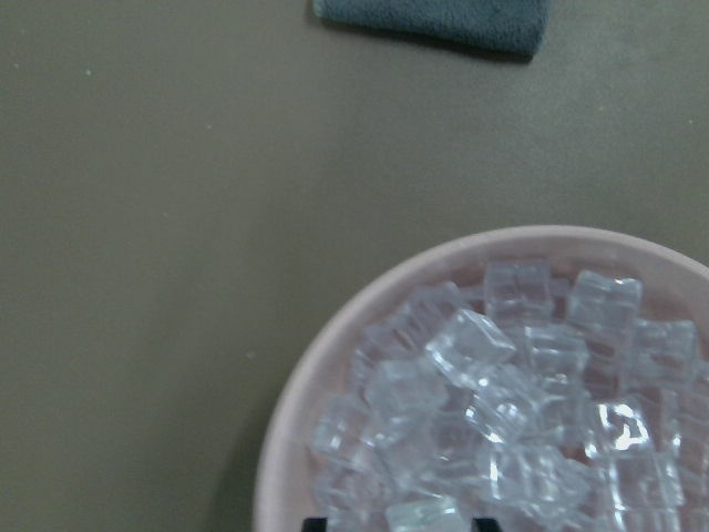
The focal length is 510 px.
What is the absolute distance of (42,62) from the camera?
28.7cm

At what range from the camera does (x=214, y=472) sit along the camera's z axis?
0.268 m

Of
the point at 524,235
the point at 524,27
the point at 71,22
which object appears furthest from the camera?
the point at 71,22

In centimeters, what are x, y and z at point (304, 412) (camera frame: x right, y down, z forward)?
(-1.8, 5.3, 18.2)

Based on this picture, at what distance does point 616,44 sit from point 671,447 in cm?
20.3

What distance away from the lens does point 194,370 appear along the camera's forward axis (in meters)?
0.272

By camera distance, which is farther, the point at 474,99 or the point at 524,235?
the point at 474,99

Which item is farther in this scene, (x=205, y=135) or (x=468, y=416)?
(x=205, y=135)

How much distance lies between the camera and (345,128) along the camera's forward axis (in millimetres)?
276

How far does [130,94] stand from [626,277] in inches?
10.36

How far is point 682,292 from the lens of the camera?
0.606 ft

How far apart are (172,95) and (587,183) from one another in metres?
0.229

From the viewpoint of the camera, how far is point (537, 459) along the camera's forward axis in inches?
8.05

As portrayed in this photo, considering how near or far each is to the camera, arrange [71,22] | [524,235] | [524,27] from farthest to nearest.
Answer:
[71,22], [524,27], [524,235]

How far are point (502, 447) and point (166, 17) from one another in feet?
0.914

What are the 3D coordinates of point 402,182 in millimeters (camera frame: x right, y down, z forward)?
(25, -44, 273)

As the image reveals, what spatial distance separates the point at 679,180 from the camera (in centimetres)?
26.7

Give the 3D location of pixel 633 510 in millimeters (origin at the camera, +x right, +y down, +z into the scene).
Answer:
(109, 97, 201)

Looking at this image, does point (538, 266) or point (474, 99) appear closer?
point (538, 266)

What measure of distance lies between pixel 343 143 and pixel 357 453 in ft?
0.519

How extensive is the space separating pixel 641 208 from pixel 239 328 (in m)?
0.220

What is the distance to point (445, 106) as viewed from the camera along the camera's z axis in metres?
0.275

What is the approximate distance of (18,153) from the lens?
0.931 feet
